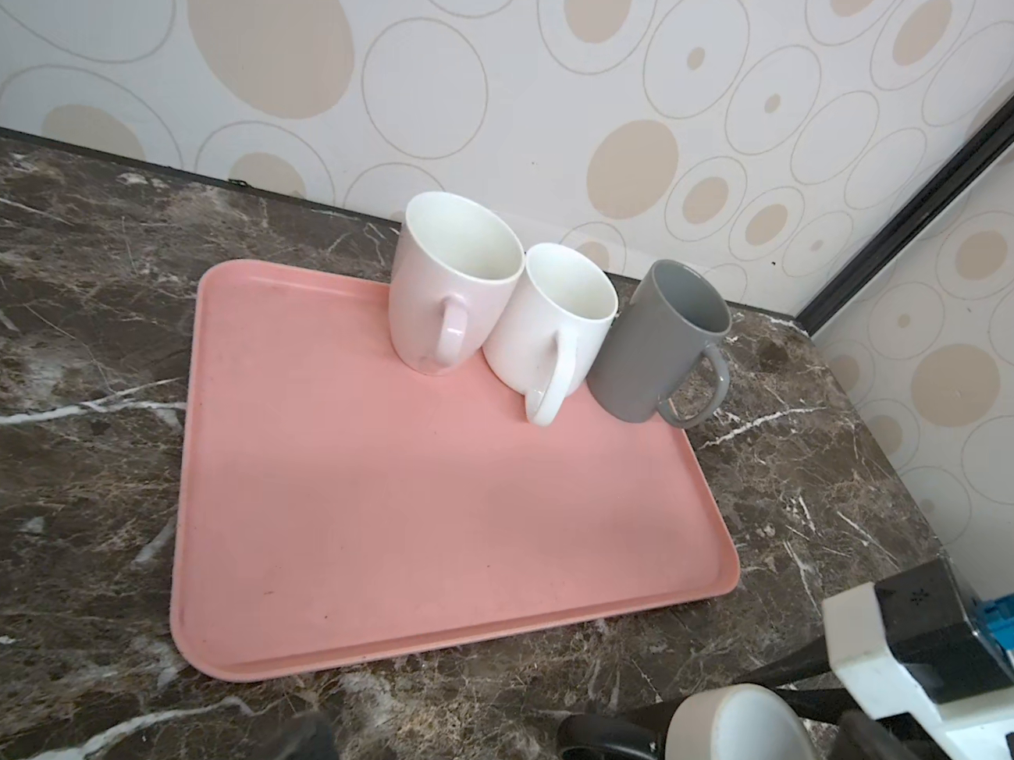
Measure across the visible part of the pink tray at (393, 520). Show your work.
Actual size ≈ 38.3 cm
Edges: (183, 465), (718, 511)
Size in pixels = sqrt((718 - 183)^2 + (511 - 465)^2) = 537 px
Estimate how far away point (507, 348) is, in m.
0.41
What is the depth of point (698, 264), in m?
0.70
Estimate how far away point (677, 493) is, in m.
0.46
